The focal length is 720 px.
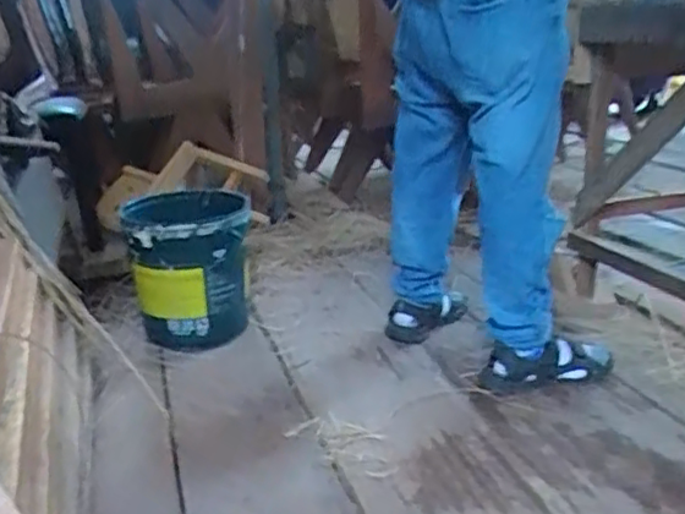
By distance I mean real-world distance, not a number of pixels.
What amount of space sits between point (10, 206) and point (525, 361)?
1.142 metres

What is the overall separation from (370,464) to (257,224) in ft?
5.200

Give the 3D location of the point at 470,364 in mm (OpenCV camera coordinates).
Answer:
(277, 232, 1560)

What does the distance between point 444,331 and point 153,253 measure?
697 millimetres

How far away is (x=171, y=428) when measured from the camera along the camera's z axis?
147.5cm

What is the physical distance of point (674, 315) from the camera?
1.621 m

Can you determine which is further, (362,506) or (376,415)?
(376,415)

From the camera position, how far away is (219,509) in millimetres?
1216

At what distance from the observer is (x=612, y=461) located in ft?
3.996

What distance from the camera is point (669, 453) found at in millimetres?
1209

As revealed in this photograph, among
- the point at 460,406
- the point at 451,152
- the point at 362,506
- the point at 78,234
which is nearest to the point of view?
the point at 362,506

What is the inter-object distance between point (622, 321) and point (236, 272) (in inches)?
36.75

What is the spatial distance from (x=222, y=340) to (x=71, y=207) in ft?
3.326

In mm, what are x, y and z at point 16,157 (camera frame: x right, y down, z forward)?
(-785, -240, 1733)

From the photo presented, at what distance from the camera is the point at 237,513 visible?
119.3 cm

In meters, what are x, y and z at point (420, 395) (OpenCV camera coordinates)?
(0.154, 0.274, 1.423)

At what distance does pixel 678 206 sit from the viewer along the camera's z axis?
1.939 metres

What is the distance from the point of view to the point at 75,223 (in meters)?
2.444

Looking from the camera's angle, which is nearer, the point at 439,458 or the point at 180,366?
the point at 439,458

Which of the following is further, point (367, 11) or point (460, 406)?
point (367, 11)

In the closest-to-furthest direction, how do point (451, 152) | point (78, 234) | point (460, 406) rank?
point (460, 406)
point (451, 152)
point (78, 234)

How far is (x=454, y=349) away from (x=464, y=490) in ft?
1.597

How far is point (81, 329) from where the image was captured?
1560mm
